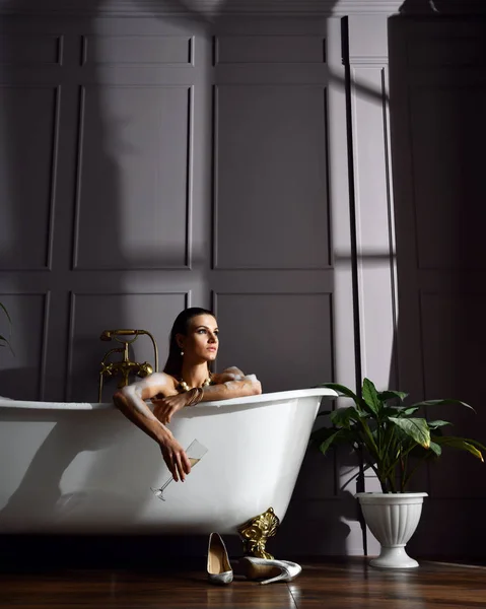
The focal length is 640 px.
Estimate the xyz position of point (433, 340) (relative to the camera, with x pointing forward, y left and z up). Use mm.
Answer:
(2646, -783, -148)

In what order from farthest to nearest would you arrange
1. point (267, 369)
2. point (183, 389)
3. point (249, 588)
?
point (267, 369), point (183, 389), point (249, 588)

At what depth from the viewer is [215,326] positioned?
2.13 metres

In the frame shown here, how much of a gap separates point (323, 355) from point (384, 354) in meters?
0.25

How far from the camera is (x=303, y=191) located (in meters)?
2.80

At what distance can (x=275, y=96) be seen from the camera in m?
2.89

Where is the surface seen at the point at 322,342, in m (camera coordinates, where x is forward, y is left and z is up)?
(2.65, -0.33, -0.16)

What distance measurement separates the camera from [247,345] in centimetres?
263

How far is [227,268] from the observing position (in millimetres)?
2715

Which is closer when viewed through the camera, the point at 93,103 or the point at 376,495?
the point at 376,495

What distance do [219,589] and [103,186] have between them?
175 centimetres

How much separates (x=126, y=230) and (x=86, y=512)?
4.14 feet

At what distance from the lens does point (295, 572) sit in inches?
71.4

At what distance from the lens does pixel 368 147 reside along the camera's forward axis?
2820mm

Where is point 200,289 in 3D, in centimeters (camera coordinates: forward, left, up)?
(269, 18, 6)

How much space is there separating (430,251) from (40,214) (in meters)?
1.67

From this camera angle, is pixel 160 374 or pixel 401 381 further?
pixel 401 381

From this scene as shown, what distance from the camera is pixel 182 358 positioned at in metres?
2.14

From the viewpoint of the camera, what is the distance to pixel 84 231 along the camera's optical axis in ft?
9.02

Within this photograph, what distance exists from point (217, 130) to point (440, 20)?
1.14 m

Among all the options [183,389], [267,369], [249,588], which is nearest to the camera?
[249,588]

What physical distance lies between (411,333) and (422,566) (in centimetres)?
92

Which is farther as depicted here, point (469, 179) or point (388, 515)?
point (469, 179)
